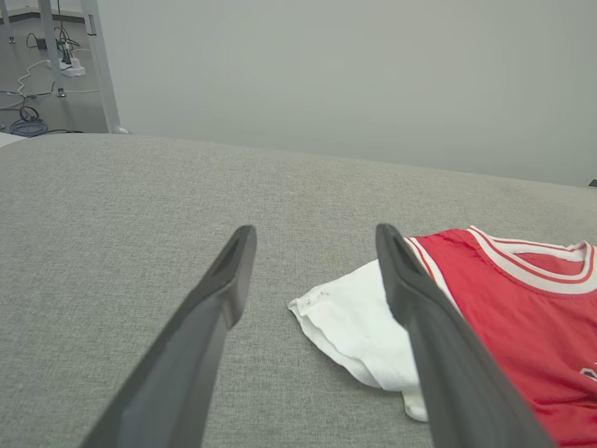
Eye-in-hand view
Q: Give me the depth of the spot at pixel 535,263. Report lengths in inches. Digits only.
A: 11.0
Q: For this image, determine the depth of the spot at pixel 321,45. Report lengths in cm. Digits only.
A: 53.9
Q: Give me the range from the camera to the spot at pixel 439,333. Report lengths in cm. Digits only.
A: 6.7
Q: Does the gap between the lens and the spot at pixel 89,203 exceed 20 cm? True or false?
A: True
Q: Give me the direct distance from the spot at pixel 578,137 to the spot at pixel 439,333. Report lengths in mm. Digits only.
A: 875
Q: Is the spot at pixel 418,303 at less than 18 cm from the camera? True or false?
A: True
